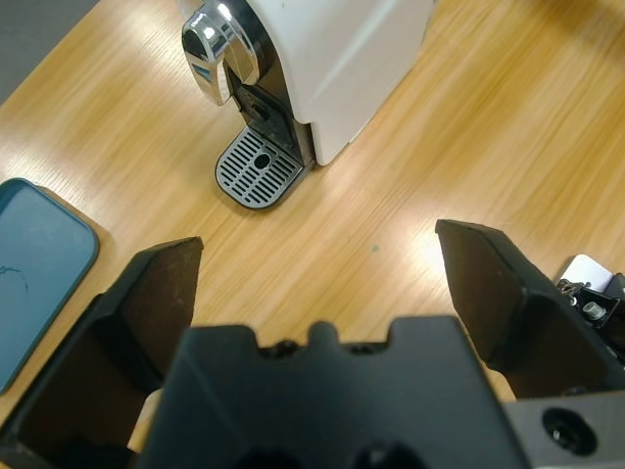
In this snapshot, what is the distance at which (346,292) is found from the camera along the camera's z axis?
0.329 meters

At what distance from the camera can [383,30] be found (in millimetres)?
253

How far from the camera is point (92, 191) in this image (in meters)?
0.384

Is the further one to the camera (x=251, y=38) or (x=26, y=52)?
(x=26, y=52)

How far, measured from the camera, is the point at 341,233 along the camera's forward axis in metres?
0.344

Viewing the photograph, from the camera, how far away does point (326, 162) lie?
35.0 cm

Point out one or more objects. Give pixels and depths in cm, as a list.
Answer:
- drip grate [258,171]: 34.2 cm

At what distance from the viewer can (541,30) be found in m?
0.378

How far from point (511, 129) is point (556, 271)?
6.61 inches

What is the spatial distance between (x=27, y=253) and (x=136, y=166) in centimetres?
16.9

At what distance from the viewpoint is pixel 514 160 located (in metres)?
0.344

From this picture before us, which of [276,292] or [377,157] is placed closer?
[276,292]

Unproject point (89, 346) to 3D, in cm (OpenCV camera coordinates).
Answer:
(-5.1, 2.6, 6.9)

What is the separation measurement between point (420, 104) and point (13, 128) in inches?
20.90

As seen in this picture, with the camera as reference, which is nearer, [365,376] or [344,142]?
[365,376]

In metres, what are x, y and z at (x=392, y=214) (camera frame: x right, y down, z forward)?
(0.091, -0.023, 0.344)

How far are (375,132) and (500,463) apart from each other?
0.368m

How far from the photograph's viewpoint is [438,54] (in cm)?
38.3
